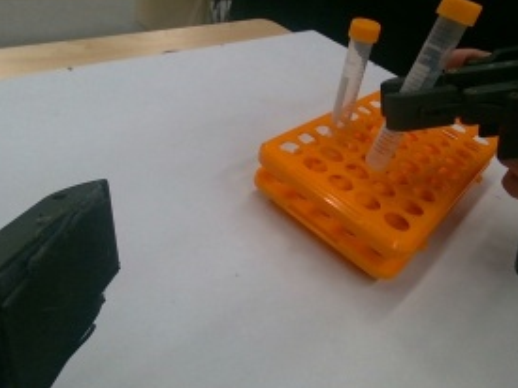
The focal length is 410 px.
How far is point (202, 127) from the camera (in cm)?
37.8
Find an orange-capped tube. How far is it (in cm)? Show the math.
Location: (366, 29)
Edges: (333, 124), (368, 18)
Apparent size = sqrt((368 - 333)^2 + (124 - 18)^2) = 112 px
Actual size ≈ 8.3 cm
Distance from the camera = focal length * actual size / apparent size = 410 * 8.3 / 112 = 30.4 cm
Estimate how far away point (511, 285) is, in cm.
31.0
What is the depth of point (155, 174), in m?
0.315
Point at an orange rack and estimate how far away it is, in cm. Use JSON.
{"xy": [373, 211], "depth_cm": 26.1}
